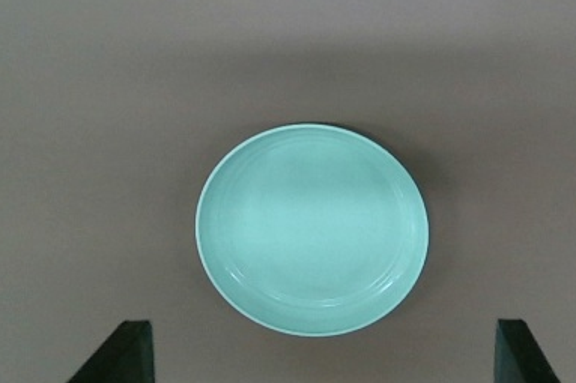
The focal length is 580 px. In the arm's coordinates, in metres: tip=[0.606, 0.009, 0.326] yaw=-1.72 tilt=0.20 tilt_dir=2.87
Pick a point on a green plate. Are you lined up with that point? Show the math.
Green plate: at (312, 227)
Going straight down, the gripper lands at: (358, 75)
Error right in the image ≈ -0.044 m
Error up in the image ≈ -0.134 m
Image right, in the arm's axes = (cos(yaw), sin(yaw)) = (cos(-1.72), sin(-1.72)) = (-0.149, -0.989)
Image up, in the arm's axes = (-sin(yaw), cos(yaw)) = (0.989, -0.149)
Move = error right × image right + error up × image up = -0.044 × (-0.149, -0.989) + (-0.134) × (0.989, -0.149) = (-0.126, 0.063) m
New position = tip + move = (0.606, 0.009) + (-0.126, 0.063) = (0.480, 0.072) m
Length of the move = √((-0.126)² + 0.063²) = 0.141 m
Lined up (within 0.02 m)? 0.141 ≥ 0.02, so no
